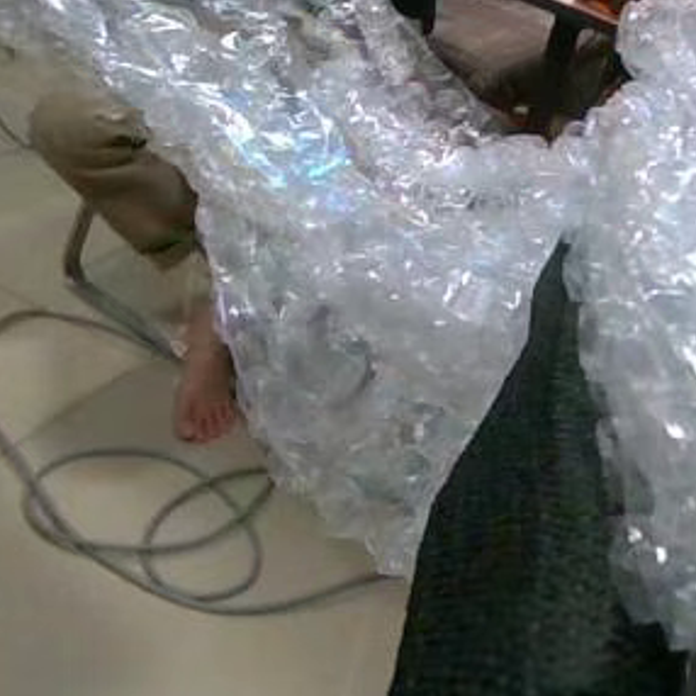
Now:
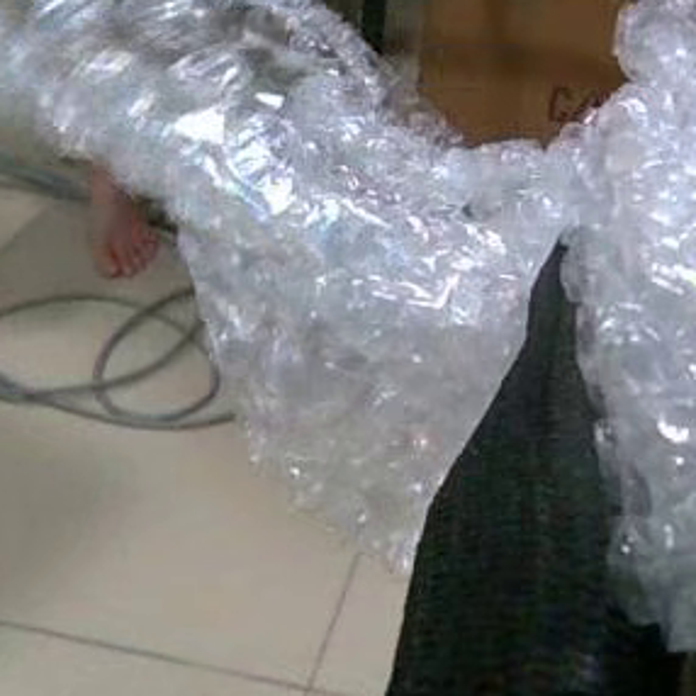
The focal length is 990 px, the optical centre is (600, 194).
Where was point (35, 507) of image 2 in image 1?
[56, 665]
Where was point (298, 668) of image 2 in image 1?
out of view
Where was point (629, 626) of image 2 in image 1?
on the gripper
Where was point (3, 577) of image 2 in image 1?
out of view
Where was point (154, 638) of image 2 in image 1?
out of view
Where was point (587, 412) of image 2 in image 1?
on the gripper
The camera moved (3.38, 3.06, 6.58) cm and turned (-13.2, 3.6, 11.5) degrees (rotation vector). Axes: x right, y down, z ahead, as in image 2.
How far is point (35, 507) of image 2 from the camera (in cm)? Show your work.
Match in image 1: (56, 665)
Lens distortion: small
With the camera's turn undone = (56, 665) rotated by (13.2, -3.6, -11.5) degrees = (104, 517)
Parallax in x = 104 − 35 = 69 px
Pixels from centre = 104 − 600 = -496 px
Depth = (focal length × move right − pixels from centre × move ahead) ÷ parallax = (990 × 3.38 − (-496) × 6.58) ÷ 69 = (3346.2 − (-3263.68)) ÷ 69 = 6609.88 ÷ 69 = 95.8 cm
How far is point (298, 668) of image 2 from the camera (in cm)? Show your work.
Match in image 1: out of view, so can't triangulate
Estimated depth ≈ 86.8 cm
